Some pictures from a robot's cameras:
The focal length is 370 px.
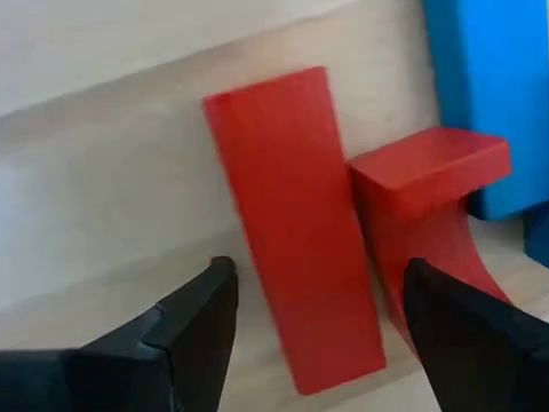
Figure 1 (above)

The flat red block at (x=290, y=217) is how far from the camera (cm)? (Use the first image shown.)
approximately 9 cm
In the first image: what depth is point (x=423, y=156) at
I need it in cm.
approximately 9 cm
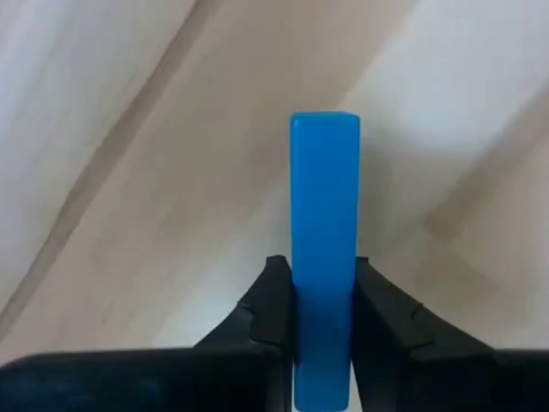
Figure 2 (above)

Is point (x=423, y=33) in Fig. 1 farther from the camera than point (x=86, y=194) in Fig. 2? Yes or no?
no
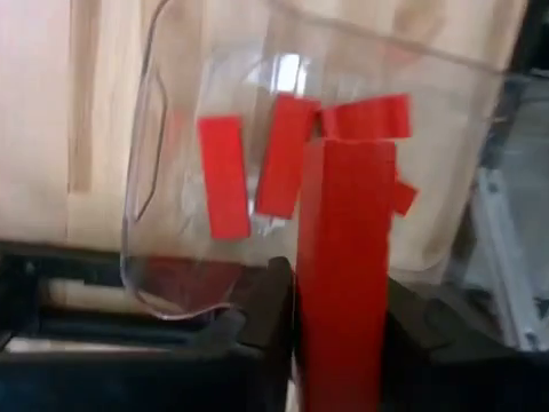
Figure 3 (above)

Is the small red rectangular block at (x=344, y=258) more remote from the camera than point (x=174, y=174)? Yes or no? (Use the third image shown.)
no
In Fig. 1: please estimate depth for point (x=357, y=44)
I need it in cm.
approximately 10 cm
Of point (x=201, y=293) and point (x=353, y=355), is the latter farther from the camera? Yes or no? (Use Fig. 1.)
yes
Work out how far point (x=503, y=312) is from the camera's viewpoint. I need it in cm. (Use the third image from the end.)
approximately 7 cm
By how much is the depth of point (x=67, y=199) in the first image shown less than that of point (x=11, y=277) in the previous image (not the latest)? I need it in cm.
3 cm
